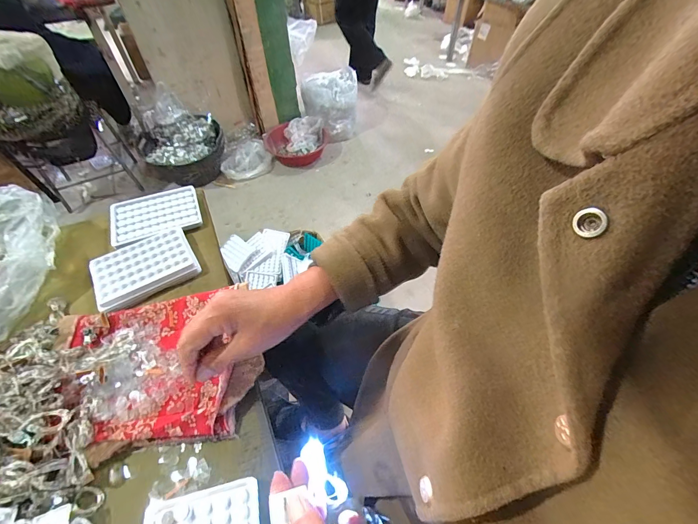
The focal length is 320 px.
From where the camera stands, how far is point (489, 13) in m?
1.92

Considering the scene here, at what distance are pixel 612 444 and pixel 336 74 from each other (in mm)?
1943

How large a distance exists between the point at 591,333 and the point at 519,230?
0.251 ft

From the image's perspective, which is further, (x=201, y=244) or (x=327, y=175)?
(x=327, y=175)

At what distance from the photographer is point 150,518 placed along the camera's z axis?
27.5cm

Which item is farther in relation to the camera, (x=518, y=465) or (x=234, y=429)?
(x=234, y=429)

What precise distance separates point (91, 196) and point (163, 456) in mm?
1834

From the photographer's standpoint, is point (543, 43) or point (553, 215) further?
point (543, 43)

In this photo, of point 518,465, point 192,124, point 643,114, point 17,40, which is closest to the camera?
point 643,114

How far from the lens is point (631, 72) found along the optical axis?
0.14m

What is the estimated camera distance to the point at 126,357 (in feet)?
1.18

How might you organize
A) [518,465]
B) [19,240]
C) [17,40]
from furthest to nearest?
[17,40] → [19,240] → [518,465]

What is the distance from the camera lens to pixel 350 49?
2028 mm

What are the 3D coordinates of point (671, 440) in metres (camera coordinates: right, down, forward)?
(0.121, 0.067, 0.120)

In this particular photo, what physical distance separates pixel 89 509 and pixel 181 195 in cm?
41.7

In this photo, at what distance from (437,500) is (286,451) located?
634mm

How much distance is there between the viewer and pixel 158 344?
37.5 cm

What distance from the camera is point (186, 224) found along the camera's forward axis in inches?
19.55

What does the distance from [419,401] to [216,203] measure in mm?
1578

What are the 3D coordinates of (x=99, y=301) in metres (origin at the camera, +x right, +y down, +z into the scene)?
(-0.317, 0.050, 0.406)

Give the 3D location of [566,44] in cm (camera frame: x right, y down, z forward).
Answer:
(11.4, -11.4, 16.7)

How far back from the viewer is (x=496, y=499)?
17.1 centimetres

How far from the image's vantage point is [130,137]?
190.1cm
